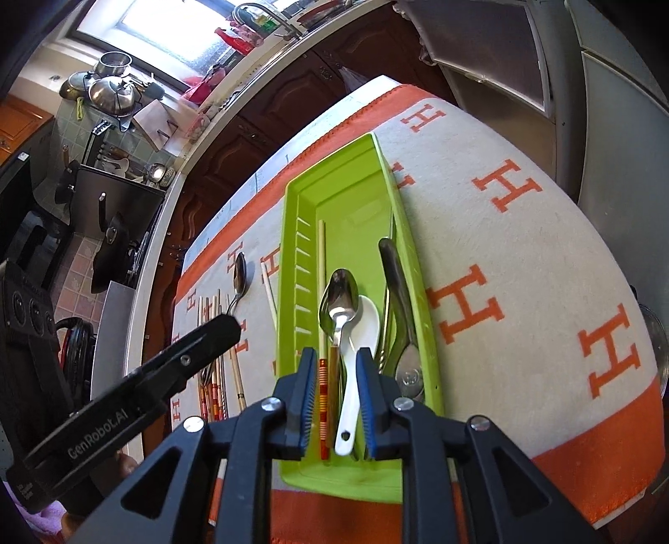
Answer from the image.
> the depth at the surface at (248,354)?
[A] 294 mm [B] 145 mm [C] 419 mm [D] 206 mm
A
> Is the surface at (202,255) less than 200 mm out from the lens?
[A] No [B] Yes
A
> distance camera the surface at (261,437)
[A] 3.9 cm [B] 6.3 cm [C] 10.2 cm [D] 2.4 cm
B
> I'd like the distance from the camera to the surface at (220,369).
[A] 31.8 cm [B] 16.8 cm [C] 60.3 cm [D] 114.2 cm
A
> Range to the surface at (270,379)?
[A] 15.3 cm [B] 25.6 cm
B
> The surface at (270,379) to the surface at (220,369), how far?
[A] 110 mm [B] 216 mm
A
